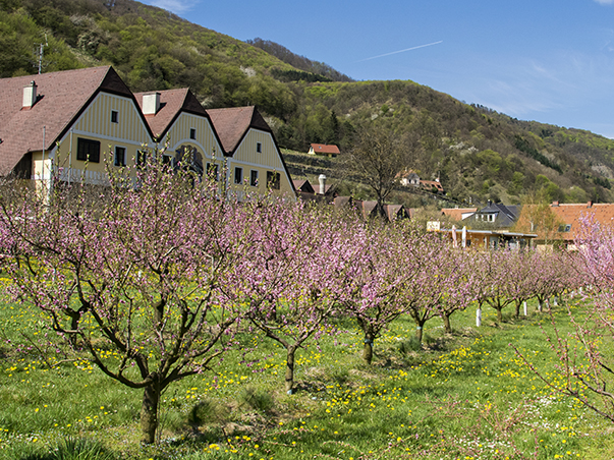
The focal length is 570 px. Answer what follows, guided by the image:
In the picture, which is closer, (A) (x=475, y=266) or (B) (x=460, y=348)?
(B) (x=460, y=348)

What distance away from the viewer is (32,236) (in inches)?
328

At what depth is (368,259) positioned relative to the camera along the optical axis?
1339 cm

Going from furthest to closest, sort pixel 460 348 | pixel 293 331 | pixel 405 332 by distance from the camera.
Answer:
pixel 405 332, pixel 460 348, pixel 293 331

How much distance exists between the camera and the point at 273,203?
44.7 feet

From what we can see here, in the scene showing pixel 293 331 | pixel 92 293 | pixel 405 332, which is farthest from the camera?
pixel 405 332

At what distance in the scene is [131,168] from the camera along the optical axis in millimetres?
8533

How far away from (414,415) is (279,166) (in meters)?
36.2

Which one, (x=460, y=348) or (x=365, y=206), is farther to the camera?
(x=365, y=206)

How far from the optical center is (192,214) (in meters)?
9.25

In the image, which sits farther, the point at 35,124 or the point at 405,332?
the point at 35,124

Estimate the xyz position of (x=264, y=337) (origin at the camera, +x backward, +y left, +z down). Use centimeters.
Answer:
(-1450, 101, 265)

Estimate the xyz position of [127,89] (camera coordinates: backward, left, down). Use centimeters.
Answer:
(-3382, 1012, -809)

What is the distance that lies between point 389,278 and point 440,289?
8.08 ft

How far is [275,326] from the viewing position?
9.93 metres

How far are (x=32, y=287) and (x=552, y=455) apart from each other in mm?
6930

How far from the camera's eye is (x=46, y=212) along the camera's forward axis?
8220mm

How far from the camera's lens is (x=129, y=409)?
8327 mm

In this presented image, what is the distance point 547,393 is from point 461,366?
2649 mm

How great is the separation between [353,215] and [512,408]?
13719 millimetres

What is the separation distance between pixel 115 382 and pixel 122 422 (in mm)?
2093

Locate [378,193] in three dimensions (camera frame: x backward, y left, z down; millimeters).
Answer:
(-43084, -5475, -2743)

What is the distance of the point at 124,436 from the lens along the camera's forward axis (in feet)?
25.0
